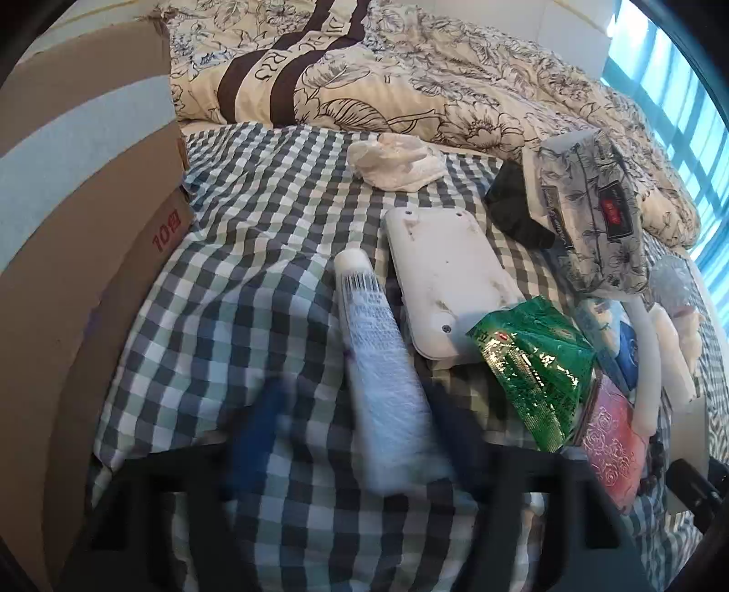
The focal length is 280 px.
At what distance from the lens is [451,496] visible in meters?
0.086

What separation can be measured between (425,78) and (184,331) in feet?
1.290

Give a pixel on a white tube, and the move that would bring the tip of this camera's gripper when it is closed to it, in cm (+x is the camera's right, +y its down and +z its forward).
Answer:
(377, 355), offset (0.9, -1.8, -2.7)

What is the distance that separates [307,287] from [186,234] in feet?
0.321

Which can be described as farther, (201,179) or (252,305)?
(201,179)

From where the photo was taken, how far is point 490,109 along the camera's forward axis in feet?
0.795

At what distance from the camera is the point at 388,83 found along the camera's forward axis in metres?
0.249

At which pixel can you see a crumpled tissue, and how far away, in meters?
(396, 159), 0.179 meters

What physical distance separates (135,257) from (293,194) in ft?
0.404

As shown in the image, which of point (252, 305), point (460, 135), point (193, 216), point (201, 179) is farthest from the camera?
point (460, 135)

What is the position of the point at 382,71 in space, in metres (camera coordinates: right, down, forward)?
(0.038, -0.318, 0.267)

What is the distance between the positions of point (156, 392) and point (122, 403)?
21 millimetres

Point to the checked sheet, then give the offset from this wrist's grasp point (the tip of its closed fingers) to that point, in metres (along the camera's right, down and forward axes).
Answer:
[255, 191], offset (-0.075, -0.127, 0.062)

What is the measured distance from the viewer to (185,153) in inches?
4.89

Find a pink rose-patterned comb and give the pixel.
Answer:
[611,437]

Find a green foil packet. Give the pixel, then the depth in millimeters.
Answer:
(533, 359), 91 millimeters

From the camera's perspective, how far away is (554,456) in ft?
0.202

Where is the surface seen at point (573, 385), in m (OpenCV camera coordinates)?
(0.089, 0.030, 0.085)

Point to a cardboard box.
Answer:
[86, 227]

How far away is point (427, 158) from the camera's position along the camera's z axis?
0.664 feet

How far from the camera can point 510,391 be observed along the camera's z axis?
94 millimetres

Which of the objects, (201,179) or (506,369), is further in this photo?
(201,179)

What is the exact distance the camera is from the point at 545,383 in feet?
0.290
